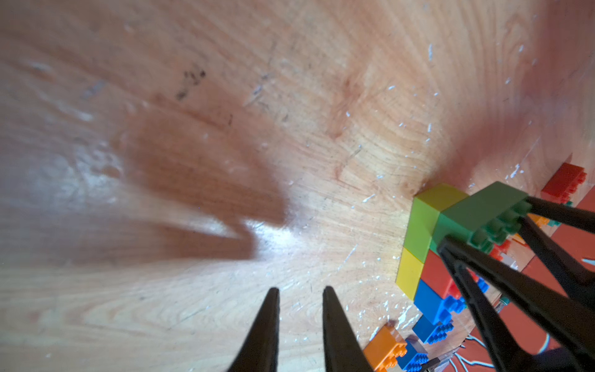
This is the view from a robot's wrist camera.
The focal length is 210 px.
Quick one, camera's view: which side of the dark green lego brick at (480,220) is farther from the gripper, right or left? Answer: right
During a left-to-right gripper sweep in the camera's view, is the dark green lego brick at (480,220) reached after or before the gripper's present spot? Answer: after
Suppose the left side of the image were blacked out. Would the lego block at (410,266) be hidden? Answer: no
